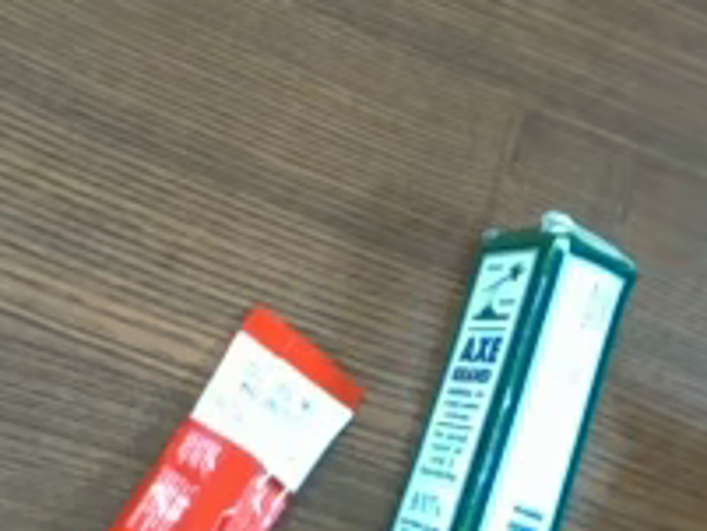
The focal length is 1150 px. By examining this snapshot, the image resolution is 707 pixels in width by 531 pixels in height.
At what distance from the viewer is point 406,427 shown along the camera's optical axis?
29.1cm

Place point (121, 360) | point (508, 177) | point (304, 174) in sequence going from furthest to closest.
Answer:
point (508, 177) → point (304, 174) → point (121, 360)

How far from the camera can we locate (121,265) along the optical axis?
0.871ft

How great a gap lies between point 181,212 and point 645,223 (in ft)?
0.430

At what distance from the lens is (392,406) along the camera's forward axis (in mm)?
290

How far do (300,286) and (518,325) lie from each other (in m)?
0.053

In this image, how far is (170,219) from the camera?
27.1 cm

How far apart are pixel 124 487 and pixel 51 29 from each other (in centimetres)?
10.9

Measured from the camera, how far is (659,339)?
1.061 ft

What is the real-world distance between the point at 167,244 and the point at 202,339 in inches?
0.95

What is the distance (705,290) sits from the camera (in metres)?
0.331

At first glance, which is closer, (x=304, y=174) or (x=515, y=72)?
(x=304, y=174)

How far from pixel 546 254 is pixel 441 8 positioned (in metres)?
0.075

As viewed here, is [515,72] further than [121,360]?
Yes

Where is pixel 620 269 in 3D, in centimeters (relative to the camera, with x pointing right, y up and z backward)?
(6.1, -0.1, -27.9)

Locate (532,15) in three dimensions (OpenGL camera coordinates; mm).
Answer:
(47, 68, -317)

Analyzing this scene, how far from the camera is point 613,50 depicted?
1.071 feet

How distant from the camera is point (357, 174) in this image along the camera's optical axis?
0.292 metres

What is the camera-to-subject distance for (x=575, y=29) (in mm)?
322

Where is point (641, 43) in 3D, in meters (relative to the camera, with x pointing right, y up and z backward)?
(0.079, 0.062, -0.331)

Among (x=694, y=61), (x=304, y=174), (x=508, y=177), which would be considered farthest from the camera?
(x=694, y=61)

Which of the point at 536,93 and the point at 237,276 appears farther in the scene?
the point at 536,93

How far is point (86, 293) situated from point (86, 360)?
0.051 ft
